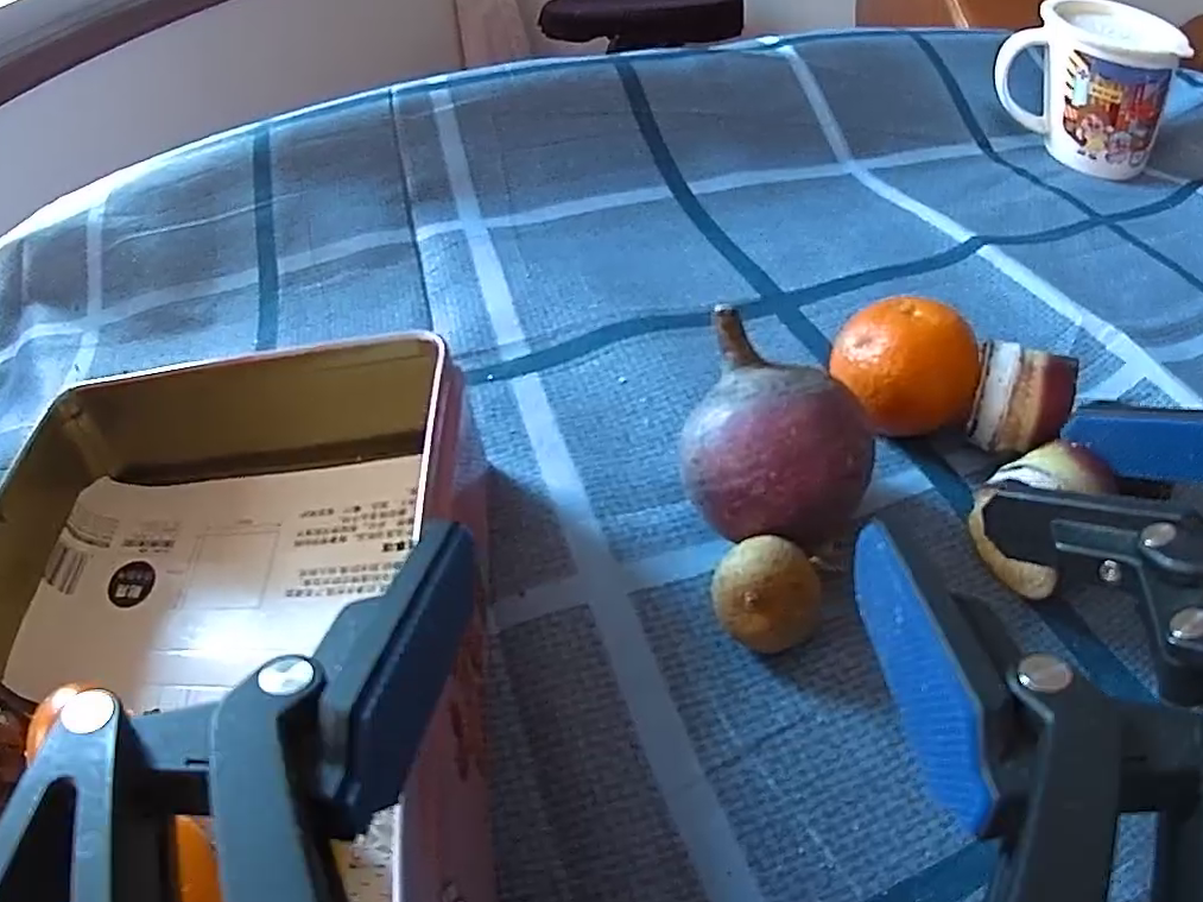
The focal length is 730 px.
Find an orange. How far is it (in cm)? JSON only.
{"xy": [905, 354], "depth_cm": 20.4}
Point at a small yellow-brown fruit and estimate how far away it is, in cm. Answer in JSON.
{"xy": [766, 591], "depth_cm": 15.2}
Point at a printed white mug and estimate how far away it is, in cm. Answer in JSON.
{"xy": [1109, 55], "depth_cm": 33.2}
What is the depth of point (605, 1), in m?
1.936
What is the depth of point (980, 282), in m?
0.287
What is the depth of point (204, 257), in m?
0.305
